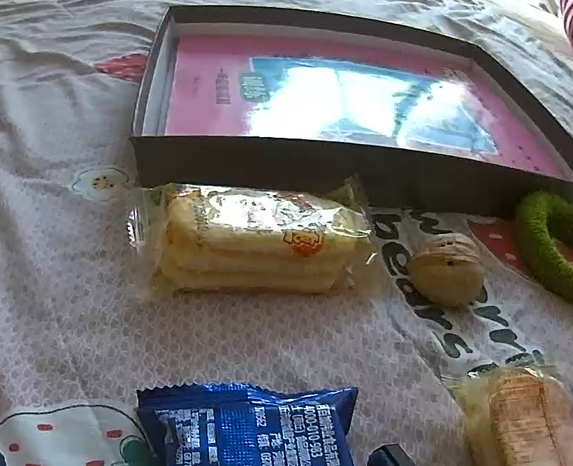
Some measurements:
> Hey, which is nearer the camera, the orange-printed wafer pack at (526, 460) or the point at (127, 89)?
orange-printed wafer pack at (526, 460)
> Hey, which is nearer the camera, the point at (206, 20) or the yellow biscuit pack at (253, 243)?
yellow biscuit pack at (253, 243)
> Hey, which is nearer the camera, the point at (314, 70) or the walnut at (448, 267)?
walnut at (448, 267)
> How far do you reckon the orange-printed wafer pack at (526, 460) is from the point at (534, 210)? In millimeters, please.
148
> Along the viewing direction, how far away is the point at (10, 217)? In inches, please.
7
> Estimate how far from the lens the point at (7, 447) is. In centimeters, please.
10
